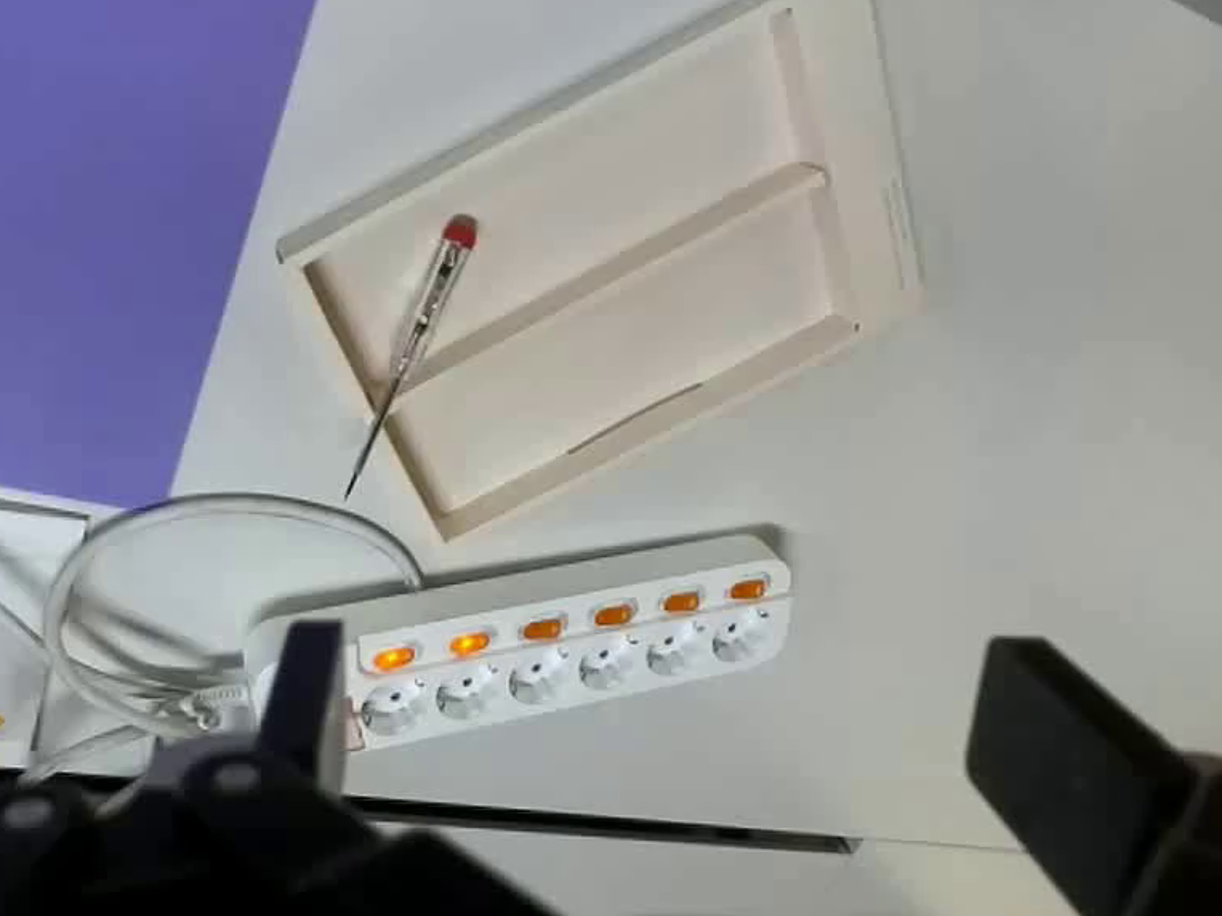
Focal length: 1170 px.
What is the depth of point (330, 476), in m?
0.605
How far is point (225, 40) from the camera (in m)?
0.484
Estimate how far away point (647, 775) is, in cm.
79.0
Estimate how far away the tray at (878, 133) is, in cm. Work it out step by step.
True size: about 28.2 cm
Edge pixels: (364, 390), (892, 121)
Apparent size = sqrt((892 - 364)^2 + (390 - 121)^2) = 593 px
Distance from the camera = focal length * true size / apparent size = 1170 * 28.2 / 593 = 55.6 cm
